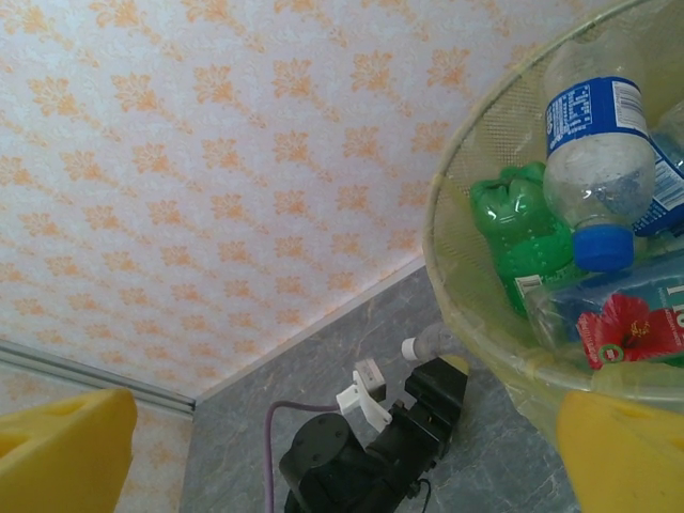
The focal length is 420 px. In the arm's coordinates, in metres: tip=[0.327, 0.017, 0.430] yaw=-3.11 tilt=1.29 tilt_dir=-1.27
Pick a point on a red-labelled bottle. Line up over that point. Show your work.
Red-labelled bottle: pixel (631, 321)
Where the gripper would land: below the picture
Offset right in the picture ≈ 0.044 m
Offset up in the picture ≈ 0.091 m
Picture right, in the arm's axes = (cos(yaw), sin(yaw)) = (cos(-3.11), sin(-3.11)) = (-1.000, -0.032)
Picture up, in the arm's axes = (-sin(yaw), cos(yaw)) = (0.032, -1.000)
Move = offset right × picture right + offset up × picture up = 0.044 × (-1.000, -0.032) + 0.091 × (0.032, -1.000) = (-0.041, -0.092) m
Goal = tip + move = (0.327, 0.017) + (-0.041, -0.092) = (0.286, -0.075) m
Length of the move = √((-0.041)² + (-0.092)²) = 0.101 m
Lined up to begin with (within 0.02 m)? 0.101 ≥ 0.02, so no
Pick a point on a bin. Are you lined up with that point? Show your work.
Bin: pixel (438, 266)
Where the gripper would land: below the picture
Offset right in the picture ≈ -0.038 m
Offset up in the picture ≈ 0.143 m
Picture right, in the arm's axes = (cos(yaw), sin(yaw)) = (cos(-3.11), sin(-3.11)) = (-1.000, -0.032)
Picture up, in the arm's axes = (-sin(yaw), cos(yaw)) = (0.032, -1.000)
Move = offset right × picture right + offset up × picture up = -0.038 × (-1.000, -0.032) + 0.143 × (0.032, -1.000) = (0.043, -0.142) m
Goal = tip + move = (0.327, 0.017) + (0.043, -0.142) = (0.370, -0.125) m
Length of the move = √(0.043² + (-0.142)²) = 0.148 m
Lined up (within 0.02 m)? 0.148 ≥ 0.02, so no
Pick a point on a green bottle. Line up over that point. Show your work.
Green bottle: pixel (524, 230)
Where the gripper would land: below the picture
Offset right in the picture ≈ 0.012 m
Offset up in the picture ≈ 0.169 m
Picture right, in the arm's axes = (cos(yaw), sin(yaw)) = (cos(-3.11), sin(-3.11)) = (-1.000, -0.032)
Picture up, in the arm's axes = (-sin(yaw), cos(yaw)) = (0.032, -1.000)
Move = offset right × picture right + offset up × picture up = 0.012 × (-1.000, -0.032) + 0.169 × (0.032, -1.000) = (-0.007, -0.169) m
Goal = tip + move = (0.327, 0.017) + (-0.007, -0.169) = (0.320, -0.152) m
Length of the move = √((-0.007)² + (-0.169)²) = 0.169 m
Lined up to begin with (within 0.02 m)? 0.169 ≥ 0.02, so no
